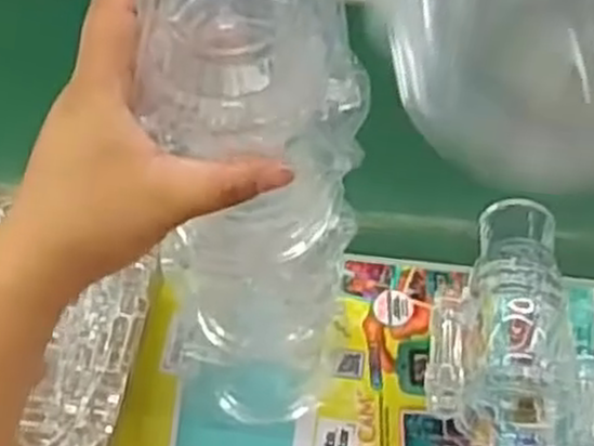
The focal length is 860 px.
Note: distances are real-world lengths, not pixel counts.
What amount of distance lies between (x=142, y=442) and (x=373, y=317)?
0.188 meters

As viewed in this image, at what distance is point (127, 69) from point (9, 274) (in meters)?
0.092

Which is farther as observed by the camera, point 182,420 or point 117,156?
point 182,420

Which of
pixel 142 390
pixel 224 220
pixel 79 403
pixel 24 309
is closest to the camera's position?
pixel 24 309

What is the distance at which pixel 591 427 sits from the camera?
542 mm

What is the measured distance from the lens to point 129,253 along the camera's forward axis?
0.342 metres

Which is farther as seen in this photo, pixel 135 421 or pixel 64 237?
pixel 135 421

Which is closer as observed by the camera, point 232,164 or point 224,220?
point 232,164

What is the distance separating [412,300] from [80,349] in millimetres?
242

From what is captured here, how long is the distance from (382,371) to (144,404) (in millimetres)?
168

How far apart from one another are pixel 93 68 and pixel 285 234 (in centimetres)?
12.5

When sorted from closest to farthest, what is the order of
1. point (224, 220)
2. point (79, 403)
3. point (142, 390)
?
1. point (224, 220)
2. point (79, 403)
3. point (142, 390)

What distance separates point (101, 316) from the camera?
56.0 cm

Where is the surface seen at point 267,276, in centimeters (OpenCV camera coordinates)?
(-1.5, 2.7, 43.5)

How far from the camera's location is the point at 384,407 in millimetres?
588

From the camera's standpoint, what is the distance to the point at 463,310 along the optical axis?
56.2cm

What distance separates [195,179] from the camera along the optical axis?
0.340 meters

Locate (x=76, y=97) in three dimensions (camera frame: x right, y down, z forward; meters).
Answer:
(-0.088, -0.050, 0.344)

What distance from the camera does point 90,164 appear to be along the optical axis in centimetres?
33.6

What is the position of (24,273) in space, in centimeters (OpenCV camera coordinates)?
(-10.4, 1.9, 32.5)

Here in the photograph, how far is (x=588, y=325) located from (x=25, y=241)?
17.10 inches

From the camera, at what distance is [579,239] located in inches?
27.83

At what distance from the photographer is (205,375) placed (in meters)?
0.590
